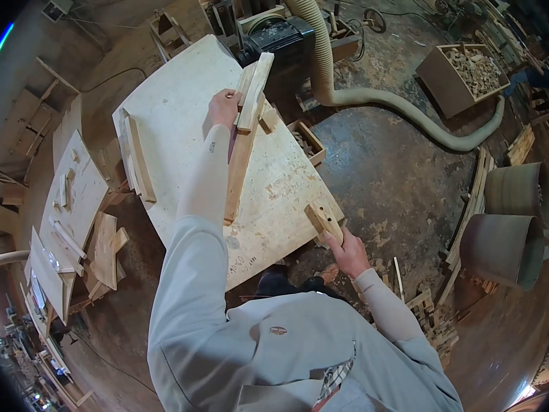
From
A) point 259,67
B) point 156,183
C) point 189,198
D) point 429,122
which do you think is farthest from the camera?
point 429,122

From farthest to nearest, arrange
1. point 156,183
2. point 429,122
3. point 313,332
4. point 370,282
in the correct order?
point 429,122, point 156,183, point 370,282, point 313,332

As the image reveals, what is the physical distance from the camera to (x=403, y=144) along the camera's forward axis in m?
1.450

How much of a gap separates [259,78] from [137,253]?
72.11 inches

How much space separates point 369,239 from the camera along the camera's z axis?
1465mm

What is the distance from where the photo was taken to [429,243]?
1.399m

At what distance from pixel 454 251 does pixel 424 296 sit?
0.460m

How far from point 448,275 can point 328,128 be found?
1.651 meters

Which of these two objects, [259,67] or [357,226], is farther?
[357,226]

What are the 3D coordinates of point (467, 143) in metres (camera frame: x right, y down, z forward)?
(1.824, -0.604, 1.312)

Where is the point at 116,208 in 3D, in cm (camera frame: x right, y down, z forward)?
(-148.9, 1.8, 158.3)

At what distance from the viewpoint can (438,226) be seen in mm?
1416

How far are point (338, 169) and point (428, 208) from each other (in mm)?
842

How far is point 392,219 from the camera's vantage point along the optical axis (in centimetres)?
143.5

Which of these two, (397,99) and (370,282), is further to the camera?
(397,99)

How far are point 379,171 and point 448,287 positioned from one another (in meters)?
1.205

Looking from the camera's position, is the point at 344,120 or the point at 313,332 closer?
the point at 313,332

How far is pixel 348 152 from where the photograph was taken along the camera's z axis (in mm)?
1487

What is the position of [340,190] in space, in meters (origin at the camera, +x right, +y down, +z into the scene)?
(0.474, -0.113, 1.481)

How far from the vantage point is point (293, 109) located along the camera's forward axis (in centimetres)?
131.5

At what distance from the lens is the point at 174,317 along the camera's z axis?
19.9cm

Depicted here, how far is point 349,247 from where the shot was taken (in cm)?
50.5

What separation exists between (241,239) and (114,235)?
61.7 cm
